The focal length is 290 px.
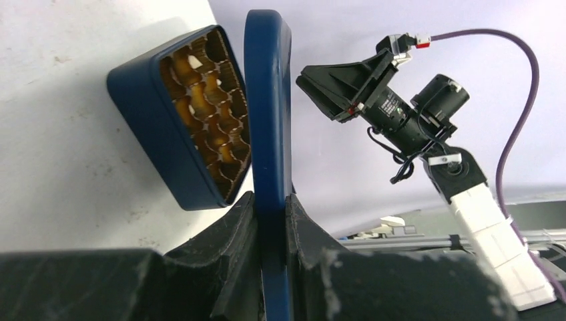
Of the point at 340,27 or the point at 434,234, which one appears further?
the point at 434,234

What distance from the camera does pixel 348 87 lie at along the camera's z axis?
39.6 cm

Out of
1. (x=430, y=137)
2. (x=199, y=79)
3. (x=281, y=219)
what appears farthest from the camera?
(x=430, y=137)

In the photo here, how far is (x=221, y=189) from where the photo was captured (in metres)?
0.363

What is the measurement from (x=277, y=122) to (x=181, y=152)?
0.221 m

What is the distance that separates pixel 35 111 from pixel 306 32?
17.68 inches

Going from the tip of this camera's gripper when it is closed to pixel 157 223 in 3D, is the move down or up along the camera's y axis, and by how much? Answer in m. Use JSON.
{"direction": "down", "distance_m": 0.046}

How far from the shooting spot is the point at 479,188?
0.397 metres

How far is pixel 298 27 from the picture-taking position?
1.752ft

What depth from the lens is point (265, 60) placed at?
0.096 meters

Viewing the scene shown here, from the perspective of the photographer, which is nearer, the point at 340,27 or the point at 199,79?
the point at 199,79

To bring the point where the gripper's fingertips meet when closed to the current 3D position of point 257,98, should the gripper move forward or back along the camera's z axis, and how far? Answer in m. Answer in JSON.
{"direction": "back", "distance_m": 0.050}

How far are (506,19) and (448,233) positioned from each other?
53.9 centimetres

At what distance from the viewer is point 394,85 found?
0.586 m

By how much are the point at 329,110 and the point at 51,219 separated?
1.143ft

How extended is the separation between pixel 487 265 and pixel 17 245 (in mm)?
510

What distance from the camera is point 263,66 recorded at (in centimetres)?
9.6

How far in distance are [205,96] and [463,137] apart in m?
0.595

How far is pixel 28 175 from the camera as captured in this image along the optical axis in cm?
20.1

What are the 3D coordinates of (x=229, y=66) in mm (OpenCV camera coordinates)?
(-74, -140, 415)

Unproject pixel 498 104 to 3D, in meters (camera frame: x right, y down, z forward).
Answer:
(0.460, -0.126, 0.606)

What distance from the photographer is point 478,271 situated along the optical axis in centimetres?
3.2

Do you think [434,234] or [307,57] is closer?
[307,57]

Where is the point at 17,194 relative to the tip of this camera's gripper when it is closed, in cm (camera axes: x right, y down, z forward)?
(-17.4, 0.4, 4.5)

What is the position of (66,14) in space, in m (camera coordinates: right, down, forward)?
(-0.184, -0.128, 0.244)

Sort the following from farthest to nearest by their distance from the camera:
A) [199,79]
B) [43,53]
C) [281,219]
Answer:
[199,79] → [43,53] → [281,219]

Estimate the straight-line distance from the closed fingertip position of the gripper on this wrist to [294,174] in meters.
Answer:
0.616
